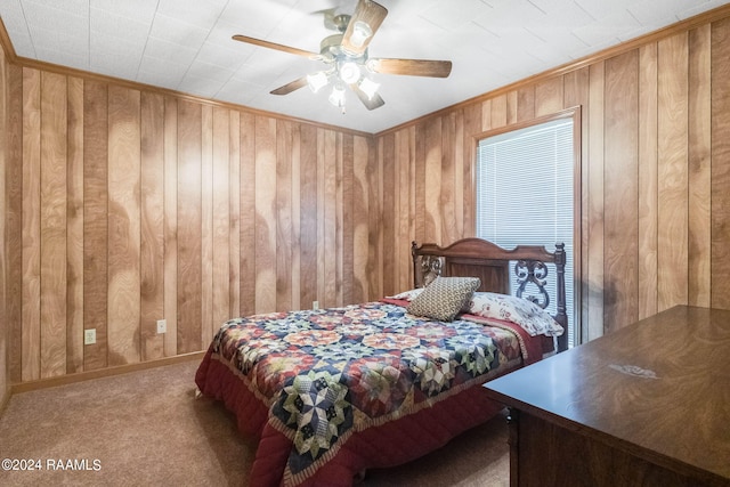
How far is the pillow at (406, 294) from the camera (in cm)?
340.3
